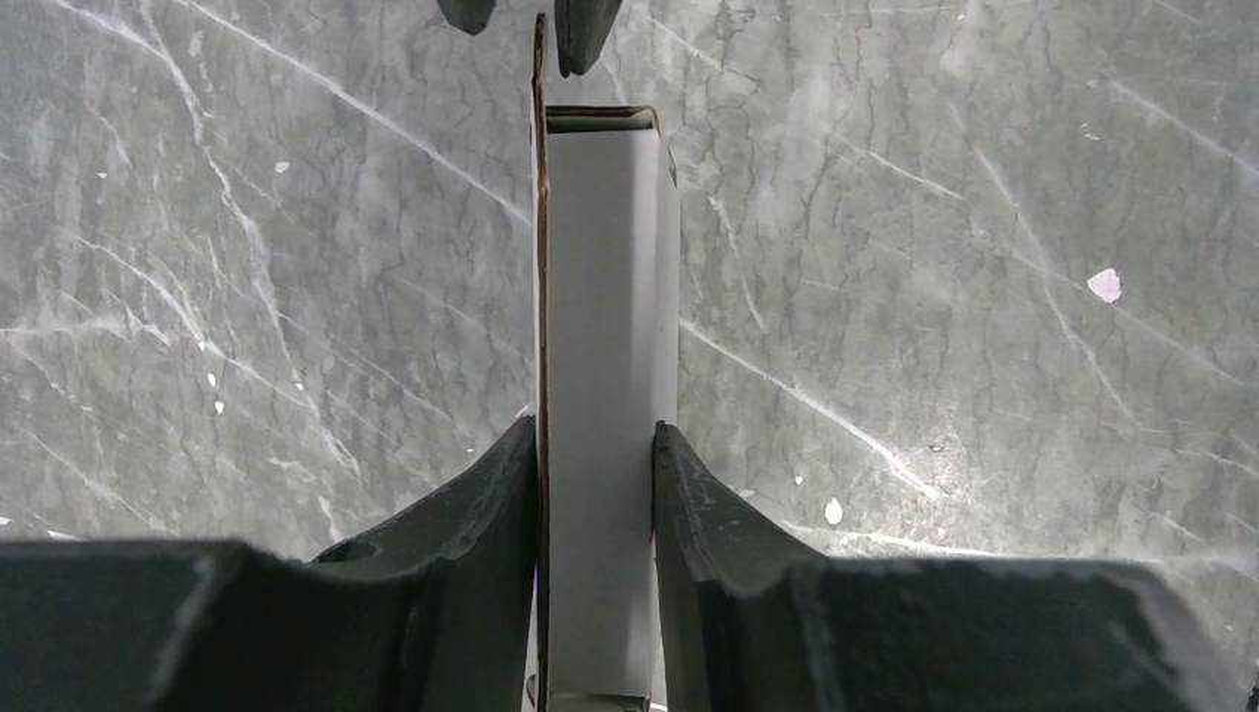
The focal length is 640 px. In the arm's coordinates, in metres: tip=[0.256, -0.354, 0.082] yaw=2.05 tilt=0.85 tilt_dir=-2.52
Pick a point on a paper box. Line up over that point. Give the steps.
Paper box: pixel (605, 181)
Where the gripper would land: (601, 435)
Offset right in the image ≈ 0.004 m
Offset up in the image ≈ 0.054 m
Image right, in the arm's axes = (cos(yaw), sin(yaw)) = (cos(2.05), sin(2.05)) = (-0.461, 0.887)
Image up, in the arm's axes = (-sin(yaw), cos(yaw)) = (-0.887, -0.461)
Move = offset right · image right + offset up · image up = 0.004 · (-0.461, 0.887) + 0.054 · (-0.887, -0.461) = (-0.050, -0.021) m
Goal = tip + move = (0.256, -0.354) + (-0.050, -0.021) = (0.206, -0.375) m
Length of the move = √((-0.050)² + (-0.021)²) = 0.054 m
Lined up to begin with (within 0.02 m)? 0.054 ≥ 0.02, so no
